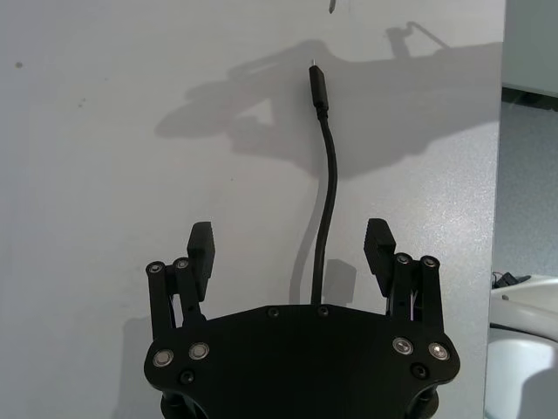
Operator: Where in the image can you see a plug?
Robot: x=320, y=87
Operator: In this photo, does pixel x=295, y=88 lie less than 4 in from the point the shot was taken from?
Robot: Nope.
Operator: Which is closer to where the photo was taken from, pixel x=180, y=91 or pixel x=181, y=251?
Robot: Pixel x=181, y=251 is nearer the lens.
